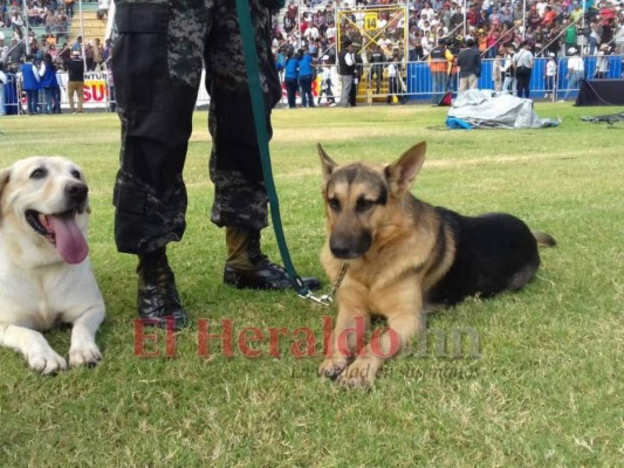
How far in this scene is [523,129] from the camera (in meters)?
15.5

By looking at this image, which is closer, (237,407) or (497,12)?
(237,407)

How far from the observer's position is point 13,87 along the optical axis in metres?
29.4

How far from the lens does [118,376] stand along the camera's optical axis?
2619mm

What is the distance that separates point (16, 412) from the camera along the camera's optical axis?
7.58 feet

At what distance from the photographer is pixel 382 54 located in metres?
29.0

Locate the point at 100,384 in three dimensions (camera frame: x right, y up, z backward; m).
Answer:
(-0.80, -0.57, -2.54)

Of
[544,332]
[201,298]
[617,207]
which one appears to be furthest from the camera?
[617,207]

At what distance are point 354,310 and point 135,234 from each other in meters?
1.09

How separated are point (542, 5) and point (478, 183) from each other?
2562cm

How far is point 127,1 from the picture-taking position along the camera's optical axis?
2932 mm

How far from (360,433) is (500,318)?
1313 mm

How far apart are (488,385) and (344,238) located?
3.03 ft

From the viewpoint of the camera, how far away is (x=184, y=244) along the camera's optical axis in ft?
16.2

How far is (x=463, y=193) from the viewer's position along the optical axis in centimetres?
679

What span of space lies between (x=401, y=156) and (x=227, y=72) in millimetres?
976

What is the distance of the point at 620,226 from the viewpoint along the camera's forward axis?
5.06m

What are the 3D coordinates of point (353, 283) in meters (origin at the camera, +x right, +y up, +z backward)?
(0.20, -0.24, -3.22)

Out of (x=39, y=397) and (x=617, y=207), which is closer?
(x=39, y=397)

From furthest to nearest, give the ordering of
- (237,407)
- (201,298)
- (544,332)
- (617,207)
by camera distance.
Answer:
1. (617,207)
2. (201,298)
3. (544,332)
4. (237,407)

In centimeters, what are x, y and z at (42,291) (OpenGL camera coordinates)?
(-122, -26, -305)

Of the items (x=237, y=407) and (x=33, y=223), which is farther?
(x=33, y=223)

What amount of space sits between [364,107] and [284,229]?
73.4ft
